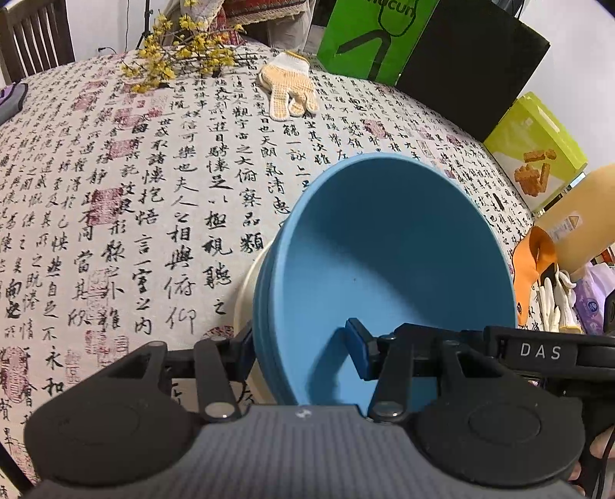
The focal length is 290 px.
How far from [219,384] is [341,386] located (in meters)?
0.098

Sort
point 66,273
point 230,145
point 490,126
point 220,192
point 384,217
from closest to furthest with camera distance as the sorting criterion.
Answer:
point 384,217 → point 66,273 → point 220,192 → point 230,145 → point 490,126

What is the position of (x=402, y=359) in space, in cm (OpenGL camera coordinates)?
(3.1, -3.3, -8.3)

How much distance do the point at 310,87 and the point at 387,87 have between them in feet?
0.806

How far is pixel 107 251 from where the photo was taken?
0.229 metres

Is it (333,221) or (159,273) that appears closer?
(333,221)

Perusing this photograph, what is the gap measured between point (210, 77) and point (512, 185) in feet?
2.218

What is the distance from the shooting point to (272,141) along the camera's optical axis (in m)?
0.360

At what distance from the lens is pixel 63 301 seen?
19.2 centimetres

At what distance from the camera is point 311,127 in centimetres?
40.0

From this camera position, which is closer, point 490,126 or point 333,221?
point 333,221

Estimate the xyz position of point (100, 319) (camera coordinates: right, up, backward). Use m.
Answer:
(-0.177, -0.056, -0.198)

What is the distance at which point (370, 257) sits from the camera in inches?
7.10

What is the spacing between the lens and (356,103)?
0.479 metres

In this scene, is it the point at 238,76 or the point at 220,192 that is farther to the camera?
the point at 238,76

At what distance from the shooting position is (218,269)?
0.831ft

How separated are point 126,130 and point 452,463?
1.438 feet

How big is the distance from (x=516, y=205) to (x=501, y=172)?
0.103 metres

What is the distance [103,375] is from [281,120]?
40.2 cm

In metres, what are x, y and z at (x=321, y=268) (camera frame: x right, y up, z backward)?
(0.009, -0.007, -0.160)

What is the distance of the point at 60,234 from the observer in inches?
8.63

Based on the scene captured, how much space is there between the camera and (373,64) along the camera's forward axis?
526 mm

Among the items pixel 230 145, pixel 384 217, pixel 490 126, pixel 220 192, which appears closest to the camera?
pixel 384 217
